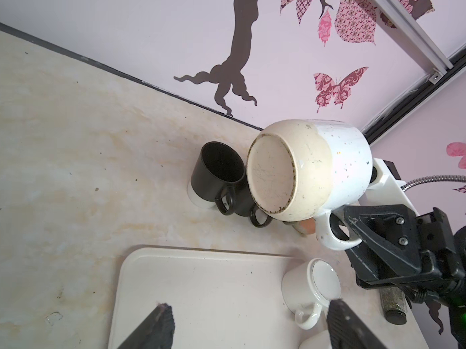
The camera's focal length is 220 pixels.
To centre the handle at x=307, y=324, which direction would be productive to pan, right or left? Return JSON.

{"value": "right"}

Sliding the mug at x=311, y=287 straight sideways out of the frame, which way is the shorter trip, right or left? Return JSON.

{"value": "right"}

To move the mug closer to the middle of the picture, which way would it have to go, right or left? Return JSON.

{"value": "left"}

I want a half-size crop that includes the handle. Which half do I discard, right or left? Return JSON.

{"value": "left"}

